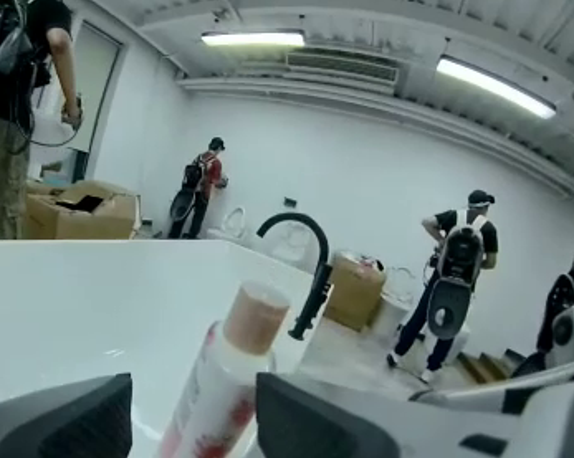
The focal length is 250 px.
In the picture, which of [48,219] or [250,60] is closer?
[48,219]

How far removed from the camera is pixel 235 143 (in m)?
3.900

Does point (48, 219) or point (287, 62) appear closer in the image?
point (48, 219)

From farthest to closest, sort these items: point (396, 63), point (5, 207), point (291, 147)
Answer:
point (291, 147) > point (396, 63) > point (5, 207)

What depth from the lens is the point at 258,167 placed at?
3821mm

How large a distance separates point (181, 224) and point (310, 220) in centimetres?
291.6

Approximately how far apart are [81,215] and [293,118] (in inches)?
128.01

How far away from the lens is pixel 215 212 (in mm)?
3900

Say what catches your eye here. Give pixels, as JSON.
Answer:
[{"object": "bottle", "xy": [212, 400]}]

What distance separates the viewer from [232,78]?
3420 millimetres

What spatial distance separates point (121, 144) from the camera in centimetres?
294.4

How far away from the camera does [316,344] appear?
6.495ft

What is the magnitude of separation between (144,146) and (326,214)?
291.1cm

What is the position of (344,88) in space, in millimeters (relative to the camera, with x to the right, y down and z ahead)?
(808, -1753, 3130)

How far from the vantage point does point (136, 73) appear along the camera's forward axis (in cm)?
285.0

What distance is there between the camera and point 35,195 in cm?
130.9

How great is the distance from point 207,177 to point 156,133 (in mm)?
1315

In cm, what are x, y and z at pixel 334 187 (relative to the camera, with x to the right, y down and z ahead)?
(67.0, -56.8, 362.3)
